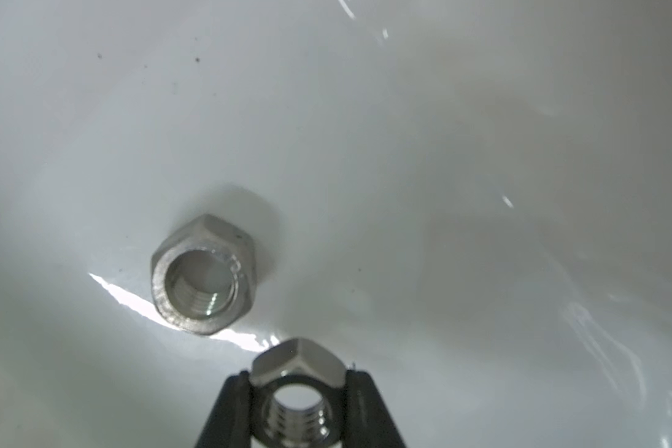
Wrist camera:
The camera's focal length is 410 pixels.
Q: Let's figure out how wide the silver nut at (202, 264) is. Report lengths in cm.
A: 2.5 centimeters
